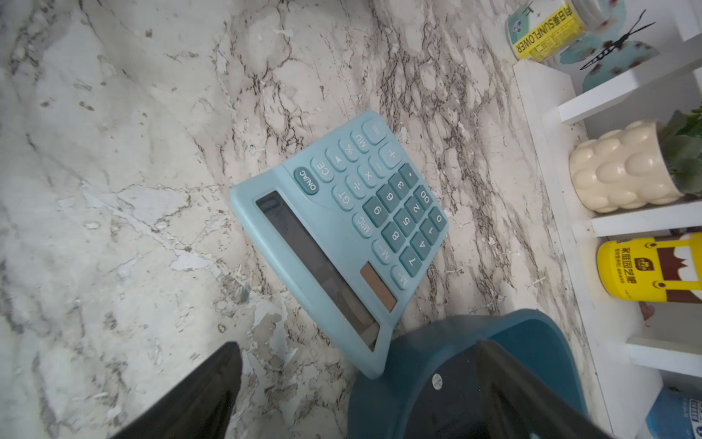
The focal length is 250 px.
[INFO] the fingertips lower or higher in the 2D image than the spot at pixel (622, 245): lower
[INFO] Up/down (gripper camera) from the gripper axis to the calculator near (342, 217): up
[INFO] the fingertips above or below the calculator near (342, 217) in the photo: below
